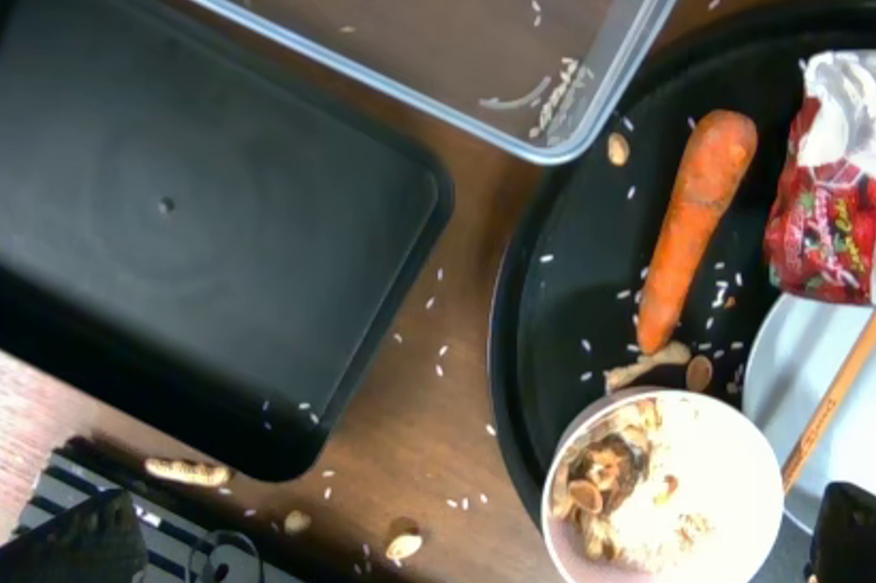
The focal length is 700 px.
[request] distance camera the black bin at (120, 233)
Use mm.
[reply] 369 millimetres
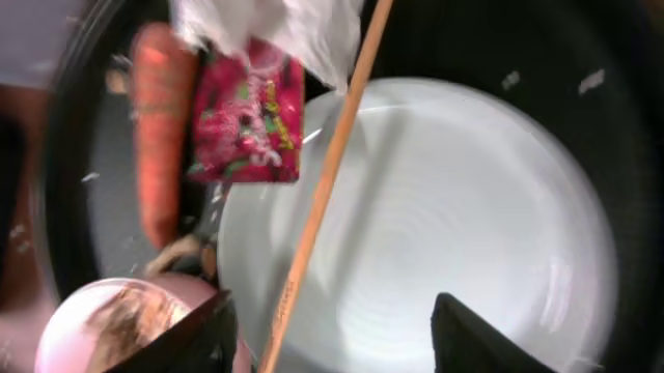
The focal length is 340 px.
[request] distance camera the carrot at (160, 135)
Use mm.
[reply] 186 millimetres
